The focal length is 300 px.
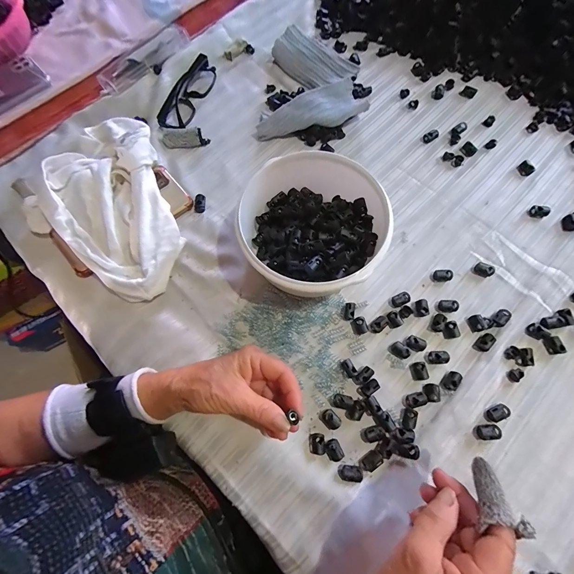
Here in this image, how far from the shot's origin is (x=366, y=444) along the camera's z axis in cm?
31.6

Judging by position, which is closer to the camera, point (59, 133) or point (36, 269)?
point (36, 269)

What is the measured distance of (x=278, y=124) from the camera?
0.430 meters

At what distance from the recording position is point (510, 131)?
43.7cm

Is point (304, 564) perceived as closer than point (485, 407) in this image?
Yes

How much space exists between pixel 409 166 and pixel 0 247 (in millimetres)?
849

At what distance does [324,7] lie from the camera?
51.7 cm

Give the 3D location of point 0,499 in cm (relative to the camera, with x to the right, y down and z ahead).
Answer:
(-19.2, 14.2, 20.2)

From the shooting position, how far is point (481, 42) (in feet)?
1.514

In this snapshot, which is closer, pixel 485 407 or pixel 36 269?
pixel 485 407

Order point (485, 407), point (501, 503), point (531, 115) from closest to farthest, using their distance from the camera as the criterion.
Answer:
point (501, 503)
point (485, 407)
point (531, 115)

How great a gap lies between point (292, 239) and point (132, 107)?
0.379m

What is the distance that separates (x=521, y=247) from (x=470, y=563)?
1.131 feet

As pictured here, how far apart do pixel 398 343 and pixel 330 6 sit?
1.877 feet

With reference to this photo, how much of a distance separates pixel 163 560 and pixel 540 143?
0.662 metres

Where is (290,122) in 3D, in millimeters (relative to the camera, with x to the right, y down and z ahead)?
(6, -234, 427)

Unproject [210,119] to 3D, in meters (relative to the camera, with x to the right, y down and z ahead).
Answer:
(-0.117, -0.257, 0.461)

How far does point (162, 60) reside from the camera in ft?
1.640

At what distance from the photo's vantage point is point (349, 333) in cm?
35.1

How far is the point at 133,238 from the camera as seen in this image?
362 mm

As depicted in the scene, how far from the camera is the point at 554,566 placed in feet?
0.912

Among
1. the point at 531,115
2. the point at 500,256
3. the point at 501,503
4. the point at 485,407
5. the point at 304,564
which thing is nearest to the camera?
the point at 501,503

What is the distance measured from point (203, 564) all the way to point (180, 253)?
0.327 m
